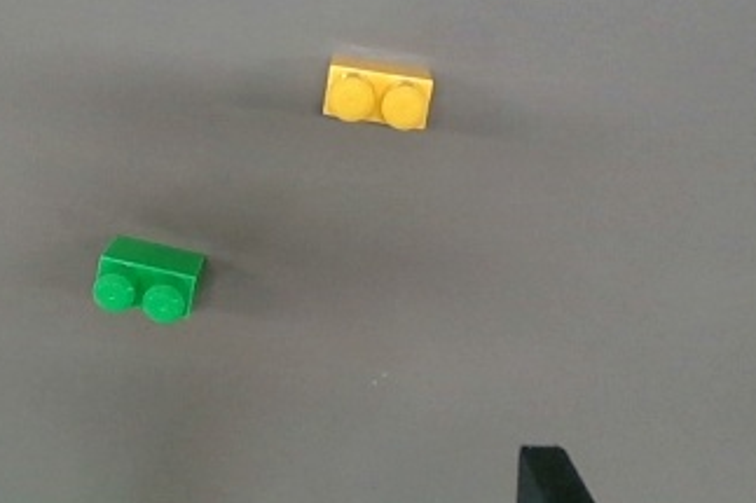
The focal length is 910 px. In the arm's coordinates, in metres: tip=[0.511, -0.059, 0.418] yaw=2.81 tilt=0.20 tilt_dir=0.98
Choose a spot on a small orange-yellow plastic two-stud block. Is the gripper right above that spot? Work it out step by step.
Small orange-yellow plastic two-stud block: pixel (363, 90)
Going straight down, the gripper lands at: (327, 34)
Error right in the picture: about 0.023 m
Error up in the picture: about -0.026 m
Picture right, in the arm's axes = (cos(yaw), sin(yaw)) = (cos(2.81), sin(2.81)) = (-0.946, 0.326)
Picture up, in the arm's axes = (-sin(yaw), cos(yaw)) = (-0.326, -0.946)
Move = error right * picture right + error up * picture up = 0.023 * (-0.946, 0.326) + (-0.026) * (-0.326, -0.946) = (-0.013, 0.032) m
Goal = tip + move = (0.511, -0.059) + (-0.013, 0.032) = (0.498, -0.027) m
Length of the move = sqrt((-0.013)^2 + 0.032^2) = 0.035 m
Lined up (within 0.02 m)? 0.035 >= 0.02, so no
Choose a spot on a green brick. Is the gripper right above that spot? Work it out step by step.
Green brick: pixel (141, 274)
Going straight down, the gripper lands at: (327, 34)
Error right in the picture: about -0.121 m
Error up in the picture: about -0.149 m
Picture right, in the arm's axes = (cos(yaw), sin(yaw)) = (cos(2.81), sin(2.81)) = (-0.946, 0.326)
Picture up, in the arm's axes = (-sin(yaw), cos(yaw)) = (-0.326, -0.946)
Move = error right * picture right + error up * picture up = -0.121 * (-0.946, 0.326) + (-0.149) * (-0.326, -0.946) = (0.163, 0.102) m
Goal = tip + move = (0.511, -0.059) + (0.163, 0.102) = (0.674, 0.043) m
Length of the move = sqrt(0.163^2 + 0.102^2) = 0.192 m
Lined up (within 0.02 m)? 0.192 >= 0.02, so no
